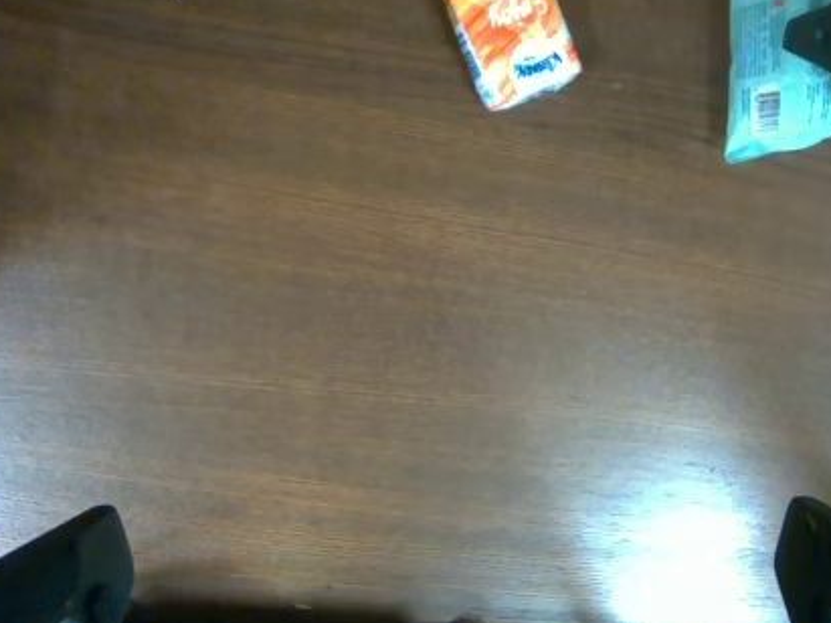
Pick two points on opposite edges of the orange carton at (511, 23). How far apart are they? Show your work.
Actual size ≈ 5.5 cm
Edges: (459, 43), (558, 7)
Size in pixels = √((558 − 459)² + (43 − 7)²) = 105 px
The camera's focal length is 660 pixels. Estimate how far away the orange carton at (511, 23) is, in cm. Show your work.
Depth = focal length × actual size / size in pixels = 660 × 5.5 / 105 = 34.6 cm
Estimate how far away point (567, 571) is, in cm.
41.9
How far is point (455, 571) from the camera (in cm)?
40.7
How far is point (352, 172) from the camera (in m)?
0.367
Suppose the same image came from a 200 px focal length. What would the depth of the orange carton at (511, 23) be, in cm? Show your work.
Depth = focal length × actual size / size in pixels = 200 × 5.5 / 105 = 10.5 cm
